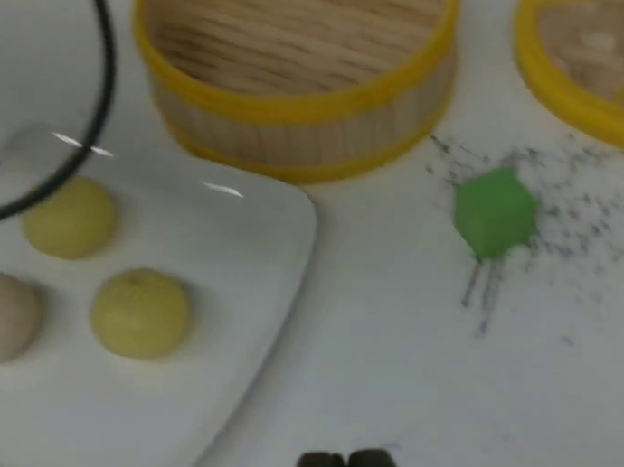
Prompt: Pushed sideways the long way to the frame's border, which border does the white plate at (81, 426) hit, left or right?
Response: right

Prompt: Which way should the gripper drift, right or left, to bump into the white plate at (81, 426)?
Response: left

